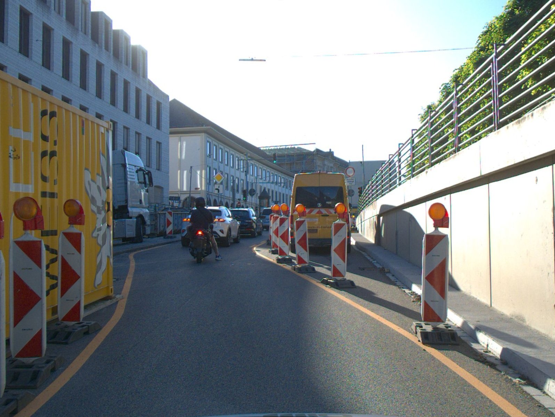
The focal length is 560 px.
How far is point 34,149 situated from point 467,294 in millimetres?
6516

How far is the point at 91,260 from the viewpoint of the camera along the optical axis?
666 cm

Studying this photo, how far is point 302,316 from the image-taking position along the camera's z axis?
25.4 feet

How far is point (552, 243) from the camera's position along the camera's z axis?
19.8 feet

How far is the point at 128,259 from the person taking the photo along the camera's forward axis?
15.6 metres

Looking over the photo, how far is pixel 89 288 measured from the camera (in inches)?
282

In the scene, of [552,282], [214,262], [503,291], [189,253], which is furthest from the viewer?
[189,253]

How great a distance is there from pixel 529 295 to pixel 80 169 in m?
5.86

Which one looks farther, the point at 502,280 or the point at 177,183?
the point at 177,183

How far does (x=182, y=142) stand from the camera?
223 ft

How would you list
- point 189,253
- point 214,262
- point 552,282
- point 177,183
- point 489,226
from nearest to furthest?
1. point 552,282
2. point 489,226
3. point 214,262
4. point 189,253
5. point 177,183

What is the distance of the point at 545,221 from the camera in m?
6.19

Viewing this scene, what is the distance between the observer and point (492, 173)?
7.65 meters

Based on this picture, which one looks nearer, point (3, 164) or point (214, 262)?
point (3, 164)

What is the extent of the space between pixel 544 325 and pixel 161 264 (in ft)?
34.0

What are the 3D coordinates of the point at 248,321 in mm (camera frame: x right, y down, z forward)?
(-378, 1428, 7410)

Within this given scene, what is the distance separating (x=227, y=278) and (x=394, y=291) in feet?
11.4

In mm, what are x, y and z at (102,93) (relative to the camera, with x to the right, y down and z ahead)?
(-13145, -8213, 42092)

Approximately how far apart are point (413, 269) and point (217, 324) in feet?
20.6

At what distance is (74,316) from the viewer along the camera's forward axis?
20.4 ft

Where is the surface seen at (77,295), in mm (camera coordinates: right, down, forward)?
(-2332, 967, 6530)

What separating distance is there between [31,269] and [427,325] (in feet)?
14.4

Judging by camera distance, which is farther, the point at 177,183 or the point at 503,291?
the point at 177,183
